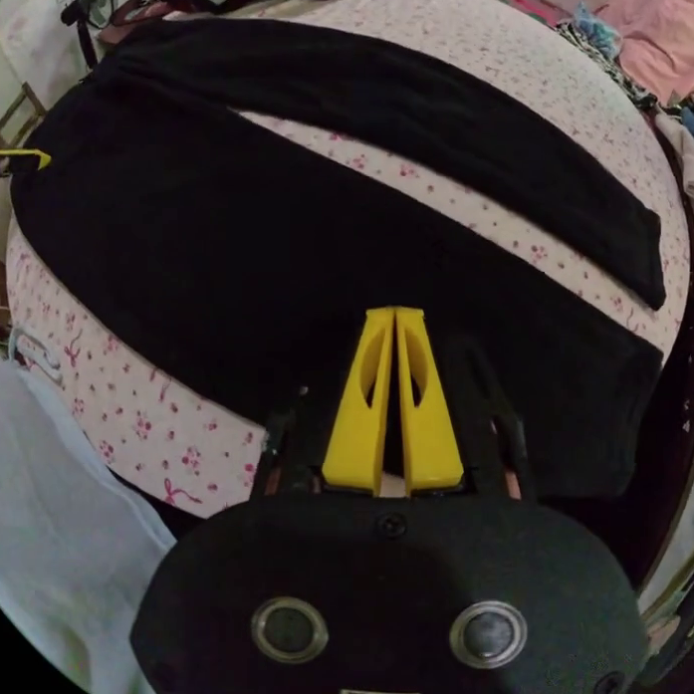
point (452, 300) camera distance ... 20.0 centimeters.
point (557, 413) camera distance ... 18.8 centimeters.
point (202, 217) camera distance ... 21.2 centimeters.
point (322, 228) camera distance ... 20.9 centimeters.
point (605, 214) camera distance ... 20.8 centimeters.
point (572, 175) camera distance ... 21.6 centimeters.
